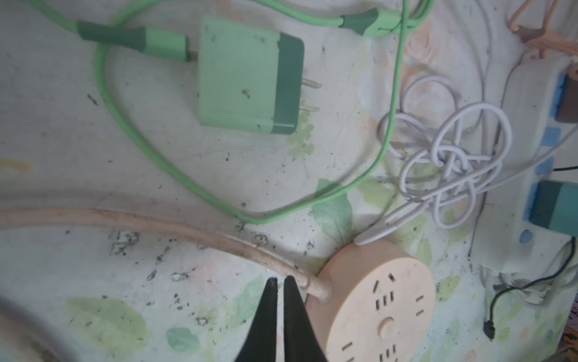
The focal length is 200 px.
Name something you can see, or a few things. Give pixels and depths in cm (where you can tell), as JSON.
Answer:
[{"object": "green charger", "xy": [250, 74], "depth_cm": 8.4}, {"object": "pink cord", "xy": [157, 223]}, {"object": "socket", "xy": [384, 312], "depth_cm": 13.9}]

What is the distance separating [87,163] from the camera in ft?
0.30

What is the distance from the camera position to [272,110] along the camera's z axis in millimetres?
90

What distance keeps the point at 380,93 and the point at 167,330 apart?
0.19 metres

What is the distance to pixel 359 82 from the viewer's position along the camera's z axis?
13.5cm

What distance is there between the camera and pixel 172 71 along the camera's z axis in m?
0.10

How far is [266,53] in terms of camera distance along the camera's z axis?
3.34 inches

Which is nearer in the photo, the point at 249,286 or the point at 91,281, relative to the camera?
the point at 91,281

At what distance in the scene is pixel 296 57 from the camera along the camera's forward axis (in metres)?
0.09

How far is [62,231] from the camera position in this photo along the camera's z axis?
9.2cm

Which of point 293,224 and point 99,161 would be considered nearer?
point 99,161

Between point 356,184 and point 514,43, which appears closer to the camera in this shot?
point 356,184

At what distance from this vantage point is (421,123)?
14.8cm

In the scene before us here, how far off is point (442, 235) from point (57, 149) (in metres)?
0.28

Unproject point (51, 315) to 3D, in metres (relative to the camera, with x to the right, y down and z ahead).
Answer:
(-0.108, 0.062, 0.095)

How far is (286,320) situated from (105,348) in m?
0.11

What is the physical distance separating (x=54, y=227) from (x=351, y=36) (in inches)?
7.19

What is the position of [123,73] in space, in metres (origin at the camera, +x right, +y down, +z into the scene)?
(-0.070, -0.042, 0.090)
